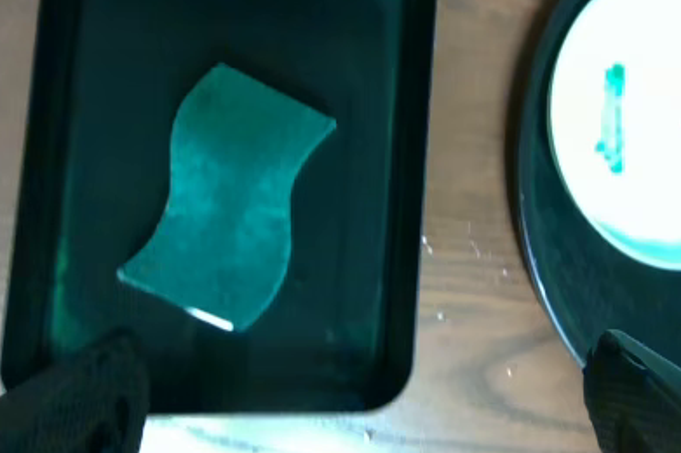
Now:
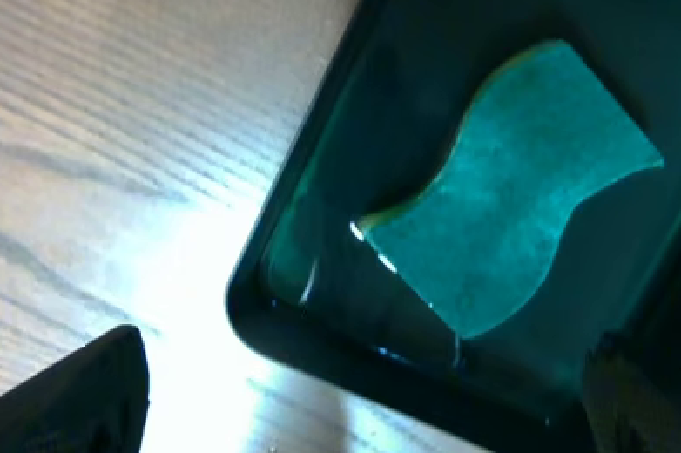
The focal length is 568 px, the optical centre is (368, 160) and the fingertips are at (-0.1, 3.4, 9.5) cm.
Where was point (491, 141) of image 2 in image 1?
[195, 159]
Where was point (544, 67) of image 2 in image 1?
[213, 87]
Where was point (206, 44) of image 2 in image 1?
out of view
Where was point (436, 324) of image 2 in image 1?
[213, 329]
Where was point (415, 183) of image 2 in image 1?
[157, 221]
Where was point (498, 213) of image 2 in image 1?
[224, 214]
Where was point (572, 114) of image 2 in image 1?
[249, 115]
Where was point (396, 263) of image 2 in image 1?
[156, 288]
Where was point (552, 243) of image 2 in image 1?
[283, 220]
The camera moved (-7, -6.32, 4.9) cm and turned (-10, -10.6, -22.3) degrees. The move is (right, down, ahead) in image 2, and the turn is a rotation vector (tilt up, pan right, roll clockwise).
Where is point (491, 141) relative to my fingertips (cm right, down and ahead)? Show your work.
Same point in image 1: (195, 159)
Lens distortion: small
With the camera's turn undone = (195, 159) rotated by (10, 10.6, 22.3) degrees = (332, 18)
Disparity in x = 332 - 491 = -159 px
Pixels from centre = 332 - 368 = -36 px
Depth = (focal length × move right - pixels from centre × move ahead) / disparity = (568 × (-7) - (-36) × 4.9) / (-159) = (-3976 - (-176.4)) / (-159) = -3799.6 / (-159) = 23.9 cm
Right of the camera = (x - centre x) × depth / focal length = (491 - 368) × 23.9 / 568 = 5.2 cm
Down from the camera = (y - centre y) × depth / focal length = (141 - 160) × 23.9 / 568 = -0.8 cm
Offset = (right, down, depth) - fingertips = (5.2, -0.8, 23.9) - (-0.1, 3.4, 9.5) = (5.3, -4.2, 14.4) cm
Between the fingers? no
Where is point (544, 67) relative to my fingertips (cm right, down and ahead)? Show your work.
Same point in image 1: (213, 87)
Lens distortion: small
With the camera's turn undone = (213, 87) rotated by (10, 10.6, 22.3) degrees = (374, -46)
Disparity in x = 374 - 544 = -170 px
Pixels from centre = 374 - 368 = 6 px
Depth = (focal length × move right - pixels from centre × move ahead) / disparity = (568 × (-7) - 6 × 4.9) / (-170) = (-3976 - 29.4) / (-170) = -4005.4 / (-170) = 23.6 cm
Right of the camera = (x - centre x) × depth / focal length = (544 - 368) × 23.6 / 568 = 7.3 cm
Down from the camera = (y - centre y) × depth / focal length = (67 - 160) × 23.6 / 568 = -3.9 cm
Offset = (right, down, depth) - fingertips = (7.3, -3.9, 23.6) - (-0.1, 3.4, 9.5) = (7.4, -7.3, 14.1) cm
Between the fingers? no
